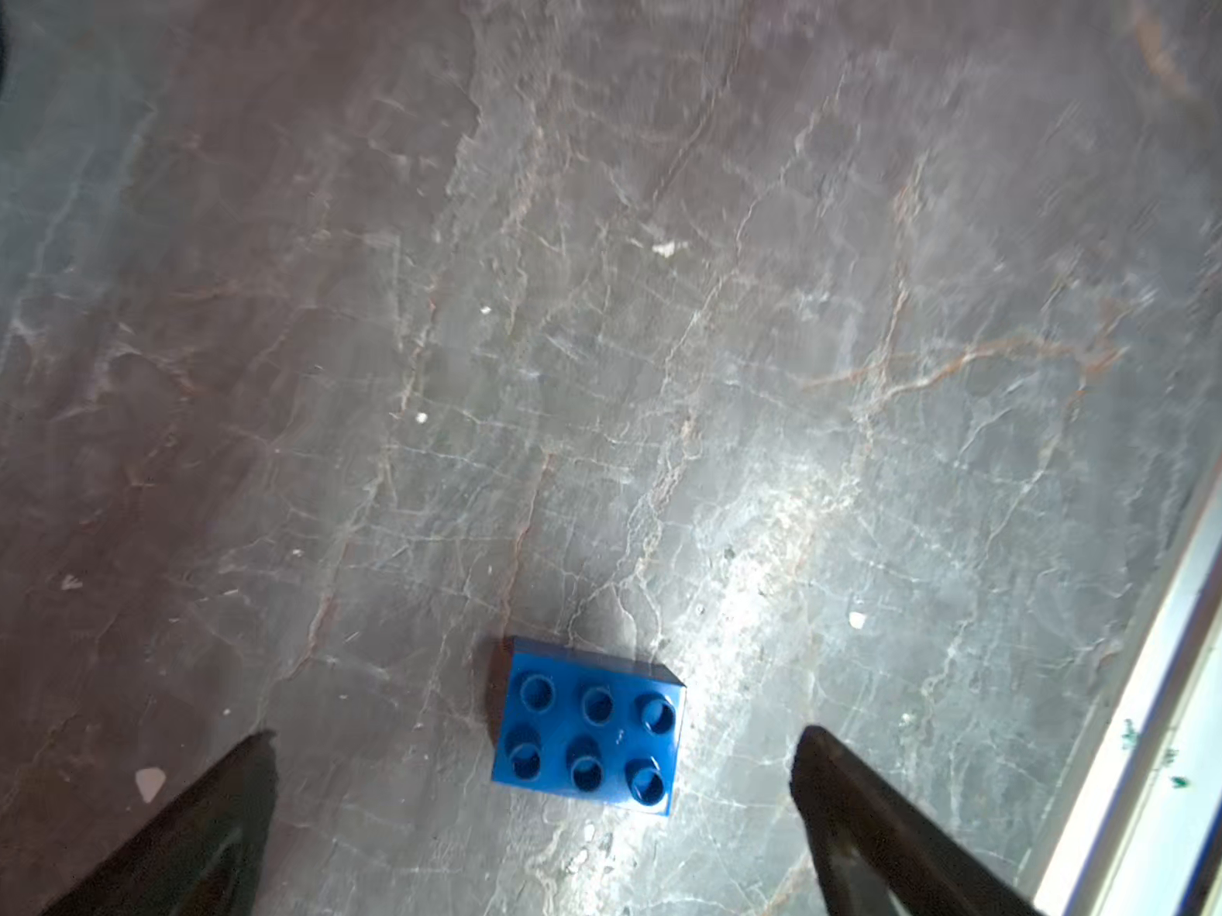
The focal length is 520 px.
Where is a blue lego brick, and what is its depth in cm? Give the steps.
Pixel: (590, 731)
Endpoints: (504, 709), (679, 744)
Apparent size = √((679 - 504)² + (744 - 709)²) = 178 px
Actual size ≈ 4.7 cm
Depth = focal length × actual size / apparent size = 520 × 4.7 / 178 = 13.7 cm
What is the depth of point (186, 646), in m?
0.155
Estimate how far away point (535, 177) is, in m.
0.174
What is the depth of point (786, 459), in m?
0.167
